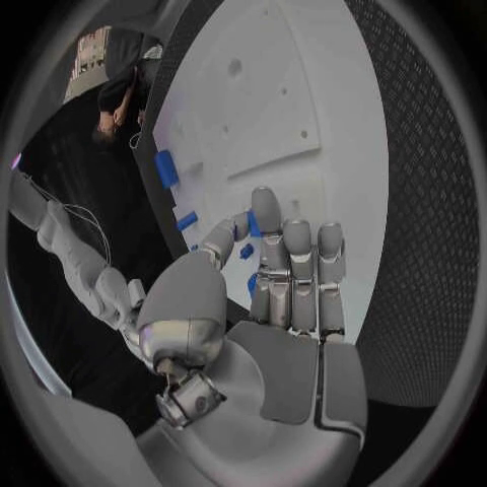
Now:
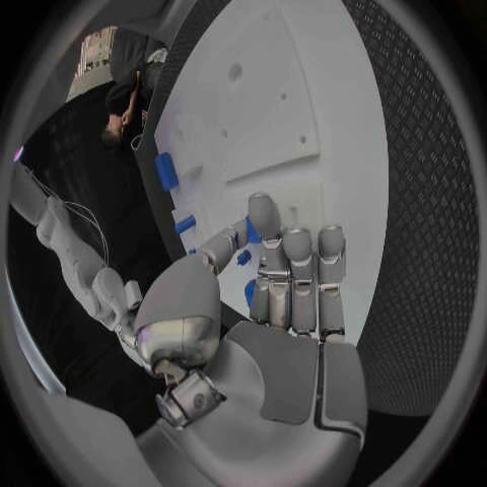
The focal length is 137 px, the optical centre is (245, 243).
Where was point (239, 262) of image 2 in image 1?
[242, 256]
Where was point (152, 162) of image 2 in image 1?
[152, 160]
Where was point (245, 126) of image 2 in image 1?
[245, 121]
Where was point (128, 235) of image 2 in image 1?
[129, 235]
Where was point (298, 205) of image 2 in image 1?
[299, 198]
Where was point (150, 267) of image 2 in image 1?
[152, 265]
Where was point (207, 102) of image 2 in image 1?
[207, 99]
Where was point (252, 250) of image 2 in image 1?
[254, 243]
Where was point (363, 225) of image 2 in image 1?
[364, 218]
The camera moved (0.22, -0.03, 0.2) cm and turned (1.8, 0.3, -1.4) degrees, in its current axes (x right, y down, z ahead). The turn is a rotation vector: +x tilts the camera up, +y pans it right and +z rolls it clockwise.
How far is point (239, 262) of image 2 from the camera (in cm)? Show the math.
Same point in image 1: (242, 256)
Lens distortion: small
Without the rotation = (242, 256) rotated by (-1.8, -0.3, 1.4) degrees = (241, 260)
Parallax in x = 241 - 239 = 2 px, too small to triangulate
Depth ~ 18.1 cm
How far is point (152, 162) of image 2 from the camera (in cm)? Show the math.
Same point in image 1: (152, 160)
Lens distortion: too large to triangulate
Depth ~ 33.0 cm
